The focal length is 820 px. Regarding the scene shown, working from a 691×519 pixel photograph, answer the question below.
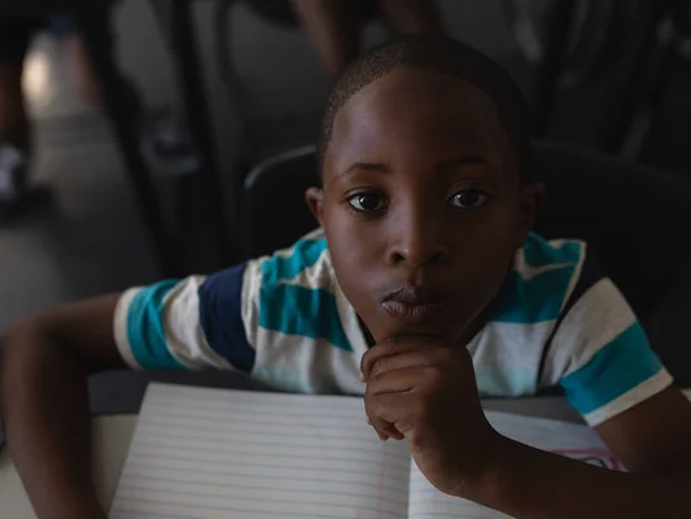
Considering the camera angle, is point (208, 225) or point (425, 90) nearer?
point (425, 90)

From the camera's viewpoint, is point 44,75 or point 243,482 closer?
point 243,482

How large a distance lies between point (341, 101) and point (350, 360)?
0.27 m

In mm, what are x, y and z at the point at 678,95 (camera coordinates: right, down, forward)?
(919, -452, 2270)

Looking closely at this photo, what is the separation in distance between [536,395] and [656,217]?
239 millimetres

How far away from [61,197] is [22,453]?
1479 millimetres

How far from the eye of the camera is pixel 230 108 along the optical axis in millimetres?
2322

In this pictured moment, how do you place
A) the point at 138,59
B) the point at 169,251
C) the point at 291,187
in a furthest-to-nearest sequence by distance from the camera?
1. the point at 138,59
2. the point at 169,251
3. the point at 291,187

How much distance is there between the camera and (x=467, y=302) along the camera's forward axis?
0.66 meters

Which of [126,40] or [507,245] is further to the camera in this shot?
[126,40]

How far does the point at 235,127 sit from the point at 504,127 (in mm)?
1656

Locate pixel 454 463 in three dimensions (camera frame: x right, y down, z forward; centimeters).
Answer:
(8, 15, 62)

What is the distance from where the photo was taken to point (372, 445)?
0.75 metres

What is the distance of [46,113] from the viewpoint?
235cm

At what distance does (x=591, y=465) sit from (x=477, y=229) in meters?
0.22

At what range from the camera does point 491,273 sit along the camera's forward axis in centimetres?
66

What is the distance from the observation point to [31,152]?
2.14m

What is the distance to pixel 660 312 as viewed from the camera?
1.80 metres

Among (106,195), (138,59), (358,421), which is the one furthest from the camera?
(138,59)

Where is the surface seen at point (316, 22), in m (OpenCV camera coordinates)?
(-0.04, -0.34, 1.19)

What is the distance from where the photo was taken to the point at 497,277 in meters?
0.67

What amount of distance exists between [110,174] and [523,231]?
5.39 ft

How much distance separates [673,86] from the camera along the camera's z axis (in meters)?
2.29
